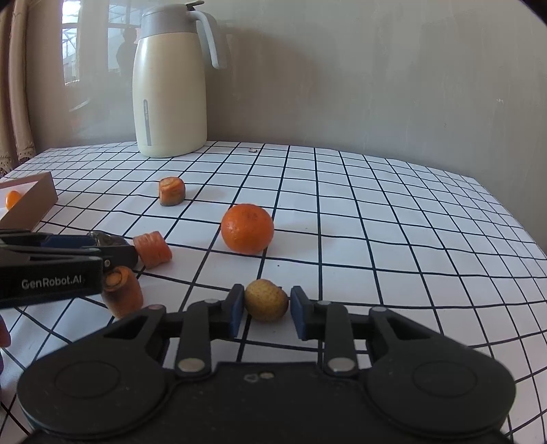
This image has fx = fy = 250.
- the spot at column 254, row 332 further from lens than the spot at column 164, row 77
True or false?
- false
- Where along the depth axis is the spot at column 296, row 412, counting from the camera?
- 1.7 inches
- Taking depth into account, what's the distance between the spot at column 295, row 239 and the spot at column 337, row 123?
- 12.8 inches
